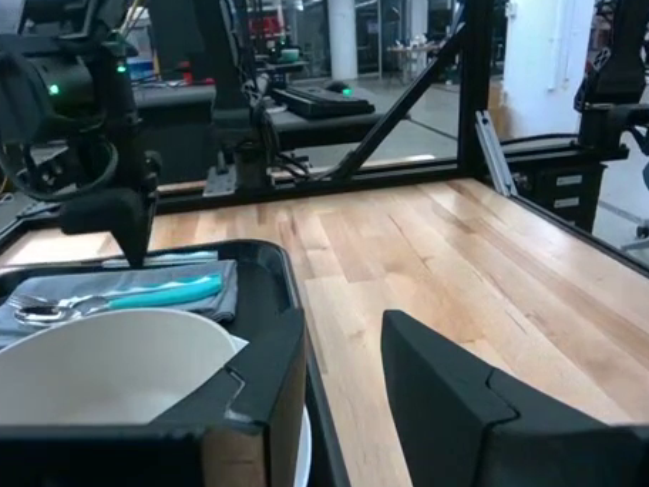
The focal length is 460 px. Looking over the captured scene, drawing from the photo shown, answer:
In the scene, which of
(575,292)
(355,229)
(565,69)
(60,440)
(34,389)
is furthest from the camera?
(565,69)

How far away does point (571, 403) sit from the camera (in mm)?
320

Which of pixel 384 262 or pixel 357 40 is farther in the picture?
pixel 357 40

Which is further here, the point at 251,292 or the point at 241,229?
the point at 241,229

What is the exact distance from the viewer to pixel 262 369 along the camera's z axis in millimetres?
74

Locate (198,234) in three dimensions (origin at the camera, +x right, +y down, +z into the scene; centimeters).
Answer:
(-17.0, -1.2, 61.5)

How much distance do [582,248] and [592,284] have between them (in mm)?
81

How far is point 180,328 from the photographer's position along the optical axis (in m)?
0.334

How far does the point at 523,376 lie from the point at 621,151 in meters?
0.634

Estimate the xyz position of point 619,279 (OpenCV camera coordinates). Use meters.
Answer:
(0.291, 0.036, 0.466)

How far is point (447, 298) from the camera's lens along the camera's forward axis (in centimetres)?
44.9

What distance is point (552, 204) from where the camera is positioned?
0.838m

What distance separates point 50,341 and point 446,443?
12.95 inches

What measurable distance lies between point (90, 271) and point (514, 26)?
12.640 feet

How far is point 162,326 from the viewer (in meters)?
0.336

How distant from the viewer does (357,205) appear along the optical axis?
0.671m

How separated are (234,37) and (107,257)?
337mm

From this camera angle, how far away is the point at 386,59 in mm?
4371

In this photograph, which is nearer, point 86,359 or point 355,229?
point 86,359

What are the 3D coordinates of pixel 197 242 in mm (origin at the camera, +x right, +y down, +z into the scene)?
(-167, -1, 594)

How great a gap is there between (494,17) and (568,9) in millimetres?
3274

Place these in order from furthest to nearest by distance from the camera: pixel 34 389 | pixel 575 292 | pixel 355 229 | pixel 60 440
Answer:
1. pixel 355 229
2. pixel 575 292
3. pixel 34 389
4. pixel 60 440

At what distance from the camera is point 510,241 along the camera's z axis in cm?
55.1
